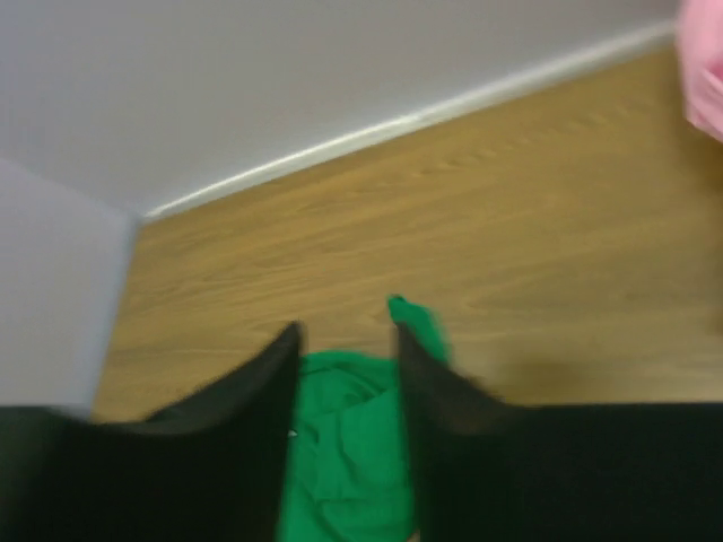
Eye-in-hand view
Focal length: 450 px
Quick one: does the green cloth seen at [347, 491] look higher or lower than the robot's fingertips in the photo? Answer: In the photo, the green cloth seen at [347, 491] appears lower than the robot's fingertips.
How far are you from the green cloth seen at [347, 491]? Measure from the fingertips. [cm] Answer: Measured at the fingertips, my distance to the green cloth is 33 centimeters.
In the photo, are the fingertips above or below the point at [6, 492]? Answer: The fingertips appear above the point at [6, 492] in the photo.
